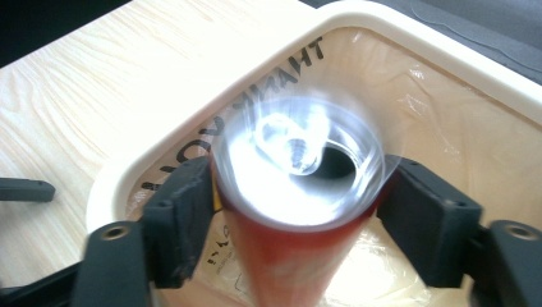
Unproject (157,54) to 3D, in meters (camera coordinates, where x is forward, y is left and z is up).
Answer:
(0.342, 0.139, 0.122)

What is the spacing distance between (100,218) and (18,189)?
20.6cm

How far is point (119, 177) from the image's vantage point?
0.097 m

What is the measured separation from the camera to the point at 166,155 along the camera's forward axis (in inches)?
4.37

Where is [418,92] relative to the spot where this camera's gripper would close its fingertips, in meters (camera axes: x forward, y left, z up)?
(0.030, -0.067, 0.038)

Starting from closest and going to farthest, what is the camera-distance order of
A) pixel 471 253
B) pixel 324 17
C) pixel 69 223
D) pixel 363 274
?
1. pixel 471 253
2. pixel 324 17
3. pixel 363 274
4. pixel 69 223

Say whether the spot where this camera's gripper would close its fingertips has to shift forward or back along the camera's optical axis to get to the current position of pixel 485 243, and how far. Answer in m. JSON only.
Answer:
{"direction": "back", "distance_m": 0.050}

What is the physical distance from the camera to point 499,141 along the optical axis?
0.127 meters

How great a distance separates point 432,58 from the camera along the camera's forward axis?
0.419ft

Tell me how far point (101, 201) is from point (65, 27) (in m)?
0.620

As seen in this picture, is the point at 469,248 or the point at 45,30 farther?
the point at 45,30

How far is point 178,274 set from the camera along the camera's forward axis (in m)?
0.070

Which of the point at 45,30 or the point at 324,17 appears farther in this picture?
the point at 45,30

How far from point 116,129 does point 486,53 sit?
150.6 centimetres

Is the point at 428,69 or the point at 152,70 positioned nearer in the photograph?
the point at 428,69

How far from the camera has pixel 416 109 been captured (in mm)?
148

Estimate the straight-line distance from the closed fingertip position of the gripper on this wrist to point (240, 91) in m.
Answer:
0.038

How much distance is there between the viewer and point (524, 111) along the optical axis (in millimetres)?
113

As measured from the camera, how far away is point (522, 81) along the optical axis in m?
0.112

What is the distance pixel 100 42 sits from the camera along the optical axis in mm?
354

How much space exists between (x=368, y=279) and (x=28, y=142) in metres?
0.345

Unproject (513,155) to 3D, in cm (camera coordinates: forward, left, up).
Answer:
(12.6, -11.1, -0.1)

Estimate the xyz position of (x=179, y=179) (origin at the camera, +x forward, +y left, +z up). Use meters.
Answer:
(0.081, 0.027, -0.008)

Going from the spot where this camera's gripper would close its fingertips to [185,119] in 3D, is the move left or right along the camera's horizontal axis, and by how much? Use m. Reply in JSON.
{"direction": "left", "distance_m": 0.042}

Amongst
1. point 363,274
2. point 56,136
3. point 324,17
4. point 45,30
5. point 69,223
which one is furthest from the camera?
point 45,30

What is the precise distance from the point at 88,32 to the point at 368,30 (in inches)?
14.98
